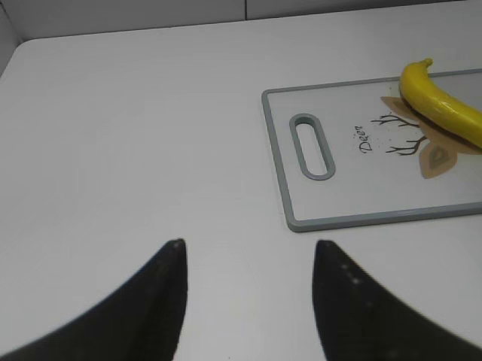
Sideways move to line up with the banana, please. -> 233mm to the right
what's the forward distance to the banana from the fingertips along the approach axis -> roughly 329mm
